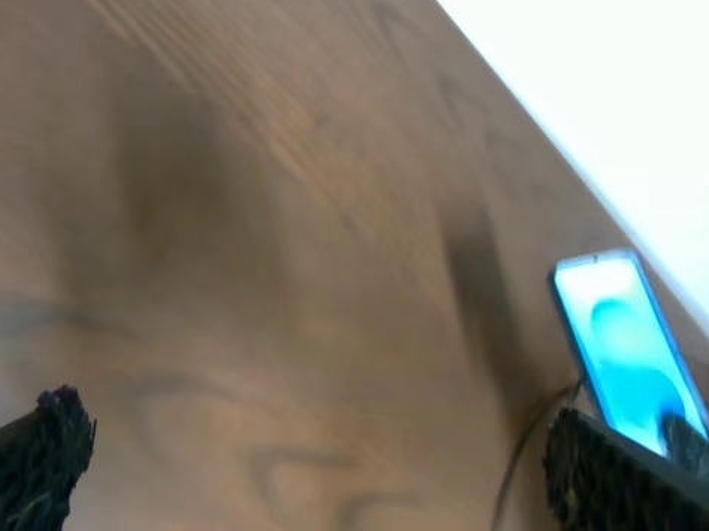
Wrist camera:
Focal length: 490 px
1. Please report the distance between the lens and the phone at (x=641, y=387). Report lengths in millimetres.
About 320 mm
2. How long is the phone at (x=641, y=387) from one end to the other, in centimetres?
About 12.7 cm
